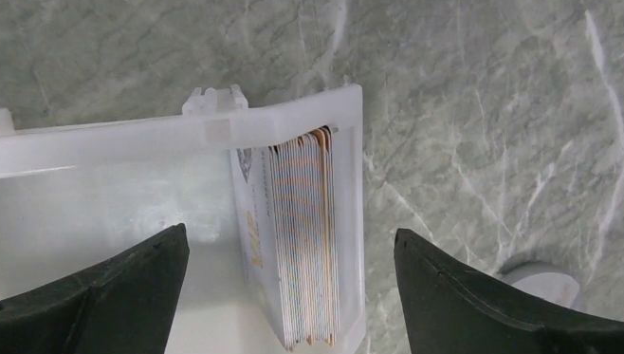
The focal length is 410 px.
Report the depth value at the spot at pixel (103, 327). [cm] 8.7 cm
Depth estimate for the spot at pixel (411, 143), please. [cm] 20.9 cm
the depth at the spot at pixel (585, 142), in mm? 229 mm
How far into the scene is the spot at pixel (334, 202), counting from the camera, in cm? 15.0 cm
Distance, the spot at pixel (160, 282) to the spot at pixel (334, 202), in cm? 6.4 cm
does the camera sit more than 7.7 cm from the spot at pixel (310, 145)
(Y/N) Y
